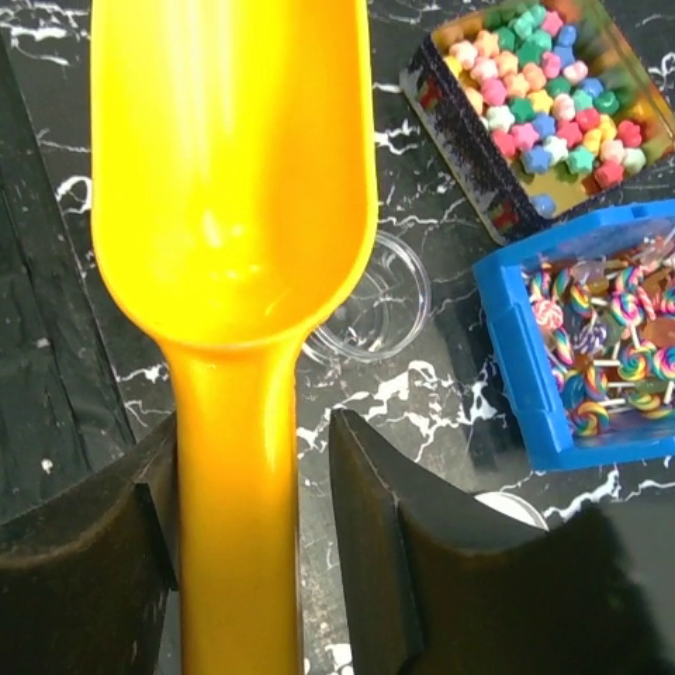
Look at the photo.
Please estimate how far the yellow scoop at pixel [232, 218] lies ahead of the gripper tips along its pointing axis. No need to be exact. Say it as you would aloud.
four centimetres

